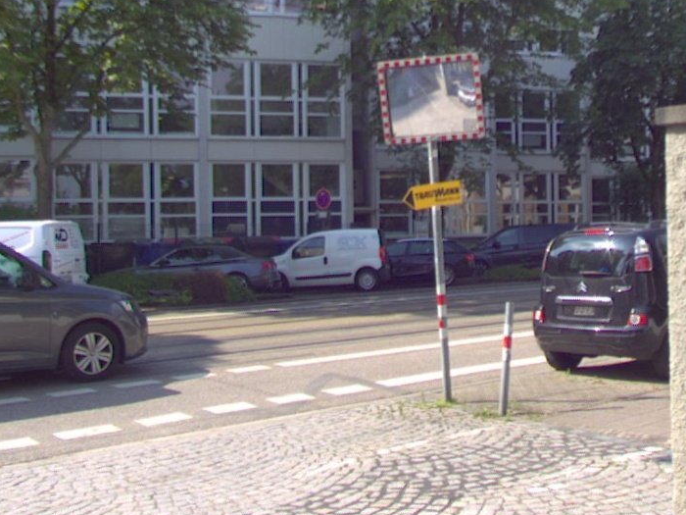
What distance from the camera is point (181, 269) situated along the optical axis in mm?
22889

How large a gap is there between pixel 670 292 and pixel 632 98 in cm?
2903

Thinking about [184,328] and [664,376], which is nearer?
[664,376]

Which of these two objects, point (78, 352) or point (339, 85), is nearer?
point (78, 352)

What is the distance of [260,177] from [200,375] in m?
25.9

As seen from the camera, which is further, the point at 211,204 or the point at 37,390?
the point at 211,204

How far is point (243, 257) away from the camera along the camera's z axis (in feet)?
79.6

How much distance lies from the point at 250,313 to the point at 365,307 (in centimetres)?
224

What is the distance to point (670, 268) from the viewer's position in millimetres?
9485

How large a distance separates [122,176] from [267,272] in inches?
691

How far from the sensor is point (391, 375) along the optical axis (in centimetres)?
1033

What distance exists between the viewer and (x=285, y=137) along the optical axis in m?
36.2

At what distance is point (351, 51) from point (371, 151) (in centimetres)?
1038

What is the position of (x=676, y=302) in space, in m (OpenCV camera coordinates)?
(3.27, 0.43, 9.37)

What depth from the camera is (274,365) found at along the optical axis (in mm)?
11041

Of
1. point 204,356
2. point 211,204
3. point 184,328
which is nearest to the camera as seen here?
point 204,356

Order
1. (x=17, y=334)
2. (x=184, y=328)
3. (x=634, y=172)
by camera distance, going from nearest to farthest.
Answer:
1. (x=17, y=334)
2. (x=184, y=328)
3. (x=634, y=172)

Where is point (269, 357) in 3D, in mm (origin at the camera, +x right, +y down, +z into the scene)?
(-847, 1140, 11666)

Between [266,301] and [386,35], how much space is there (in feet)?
49.1

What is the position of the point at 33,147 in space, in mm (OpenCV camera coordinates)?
(-10078, -3528, 32746)

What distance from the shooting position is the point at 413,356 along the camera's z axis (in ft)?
37.9

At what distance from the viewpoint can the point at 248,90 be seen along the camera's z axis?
1587 inches

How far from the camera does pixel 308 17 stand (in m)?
36.2
